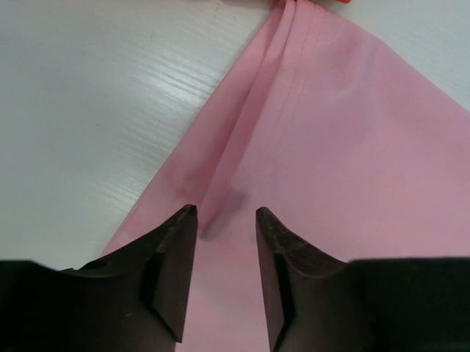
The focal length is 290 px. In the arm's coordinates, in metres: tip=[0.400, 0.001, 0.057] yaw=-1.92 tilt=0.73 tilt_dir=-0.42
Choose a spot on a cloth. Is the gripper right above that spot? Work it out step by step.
Cloth: pixel (320, 130)
Going straight down, the gripper lands at: (224, 195)
Error right in the image ≈ 0.061 m
Error up in the image ≈ 0.042 m
Image right, in the arm's axes = (cos(yaw), sin(yaw)) = (cos(-1.92), sin(-1.92)) = (-0.342, -0.940)
Image up, in the arm's axes = (-sin(yaw), cos(yaw)) = (0.940, -0.342)
Move = error right × image right + error up × image up = 0.061 × (-0.342, -0.940) + 0.042 × (0.940, -0.342) = (0.019, -0.072) m
Target = tip + move = (0.400, 0.001) + (0.019, -0.072) = (0.419, -0.071) m
Length of the move = √(0.019² + (-0.072)²) = 0.074 m
Lined up (within 0.02 m)? 0.074 ≥ 0.02, so no
